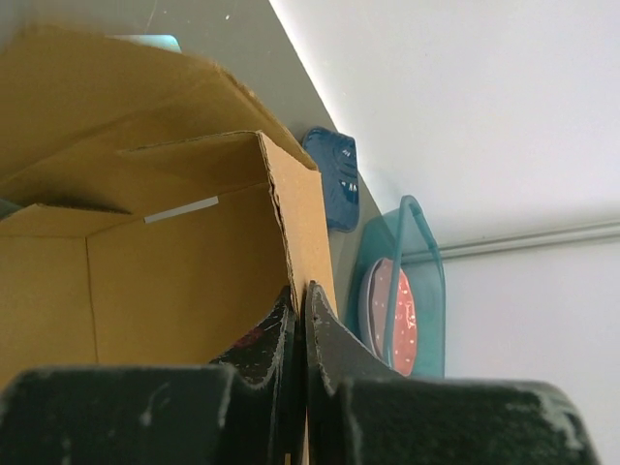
How far off is the surface at <510, 234> from whoever took this picture? Use inches. Tell me briefly.
=> Somewhere near 29.5 in.
How far off is the surface at <101, 295> from whoever took this picture? Use inches. Tell me briefly.
=> Somewhere near 9.8 in.
How far off is the paper box at <174, 262> from whoever took this picture? Use inches. Tell me briefly.
=> Somewhere near 9.0 in.
How far off is the surface at <83, 196> from whoever took this picture? Use inches. Tell me briefly.
=> Somewhere near 8.3 in.
How far off is the surface at <555, 293> from whoever took this picture? Use inches. Tell me briefly.
=> Somewhere near 25.8 in.
How far off is the surface at <470, 308> from whoever took this picture? Use inches. Tell me briefly.
=> Somewhere near 28.2 in.
In this picture, how far from the camera is the surface at <22, 23>? Use inches. Tell me briefly.
=> Close to 9.6 in.
Calculate the distance from the surface at <83, 196> to the paper box at <174, 262>. Use inches. Tell me briefly.
=> Estimated: 2.4 in.
